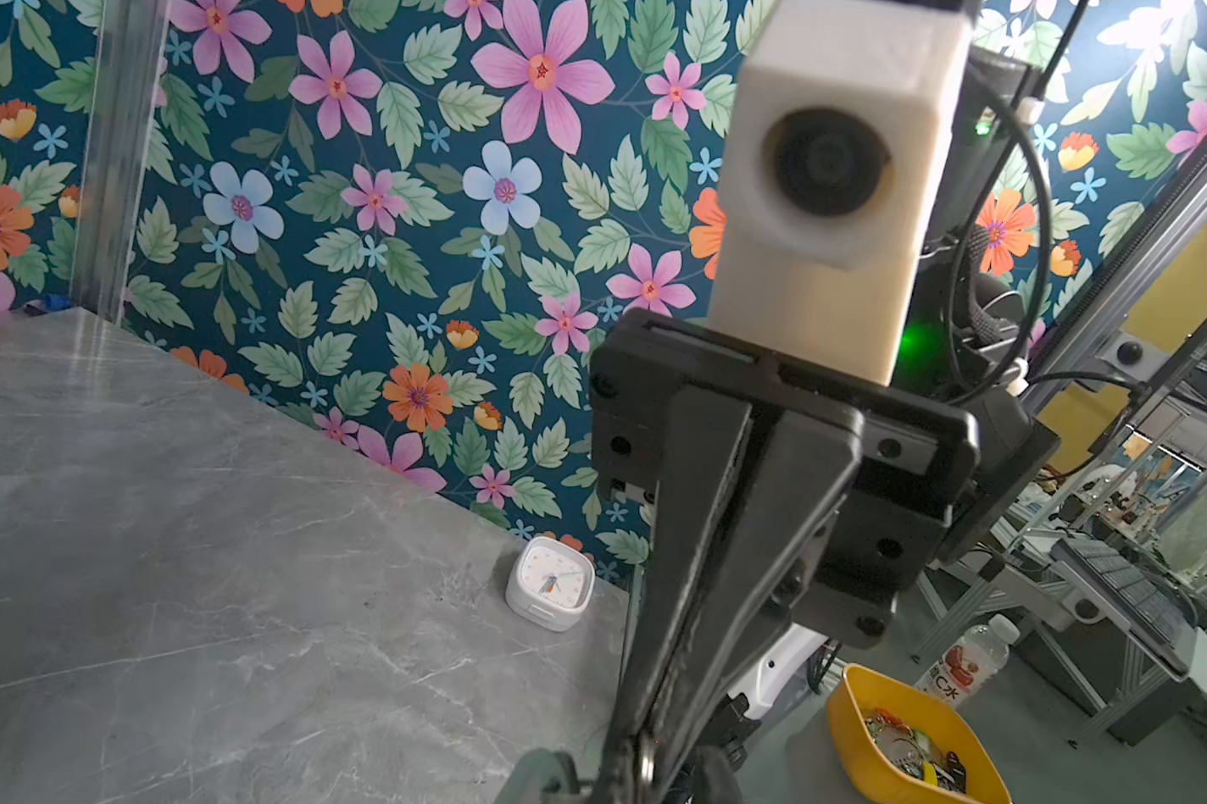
<question>Direction check: does moving the white clock at column 552, row 578 to the bottle at column 976, row 656 mean going left or right in the image? Return JSON.</question>
<answer>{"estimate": "right"}</answer>
<question>if the fingers only open to 60 mm, is the white clock at column 552, row 578 too wide for them? Return JSON.</question>
<answer>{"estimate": true}</answer>
